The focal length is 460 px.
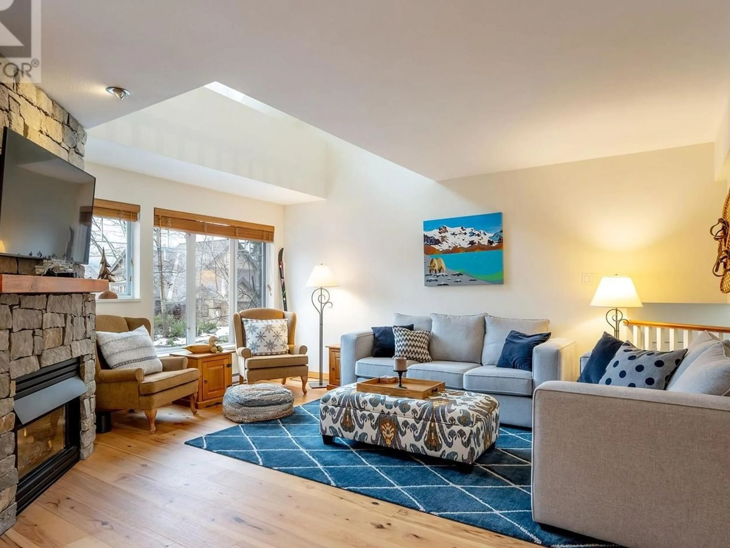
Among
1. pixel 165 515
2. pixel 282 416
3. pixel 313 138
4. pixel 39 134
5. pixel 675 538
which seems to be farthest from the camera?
pixel 313 138

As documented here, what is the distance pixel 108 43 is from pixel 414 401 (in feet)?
8.71

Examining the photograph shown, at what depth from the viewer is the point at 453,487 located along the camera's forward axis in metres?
2.67

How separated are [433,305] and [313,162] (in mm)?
2390

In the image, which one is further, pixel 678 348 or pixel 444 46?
pixel 678 348

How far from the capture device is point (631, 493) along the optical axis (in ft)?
6.29

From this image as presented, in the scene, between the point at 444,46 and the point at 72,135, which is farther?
the point at 72,135

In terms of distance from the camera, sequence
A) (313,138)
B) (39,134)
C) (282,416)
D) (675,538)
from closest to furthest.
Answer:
(675,538) < (39,134) < (282,416) < (313,138)

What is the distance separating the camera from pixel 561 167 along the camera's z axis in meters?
4.62

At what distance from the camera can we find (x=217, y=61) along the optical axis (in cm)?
254

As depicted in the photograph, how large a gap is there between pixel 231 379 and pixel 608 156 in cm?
444

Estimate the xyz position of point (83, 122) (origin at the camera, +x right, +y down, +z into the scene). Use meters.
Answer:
(-2.01, -1.08, 3.40)

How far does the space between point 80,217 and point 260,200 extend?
3.26m

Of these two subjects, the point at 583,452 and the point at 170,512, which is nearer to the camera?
the point at 583,452

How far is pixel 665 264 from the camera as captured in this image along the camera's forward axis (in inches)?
162

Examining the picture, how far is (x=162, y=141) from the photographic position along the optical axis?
4171 mm

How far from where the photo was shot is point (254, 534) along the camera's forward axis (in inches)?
85.2

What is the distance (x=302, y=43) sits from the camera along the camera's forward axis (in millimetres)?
2378

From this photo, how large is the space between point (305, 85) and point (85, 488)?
8.91ft

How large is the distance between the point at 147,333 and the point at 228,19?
10.0 feet

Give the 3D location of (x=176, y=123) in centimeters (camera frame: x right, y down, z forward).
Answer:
(-172, -136, 432)

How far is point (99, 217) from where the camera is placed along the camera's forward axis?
440 centimetres

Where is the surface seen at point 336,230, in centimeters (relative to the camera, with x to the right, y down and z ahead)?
(-37, -57, 610)
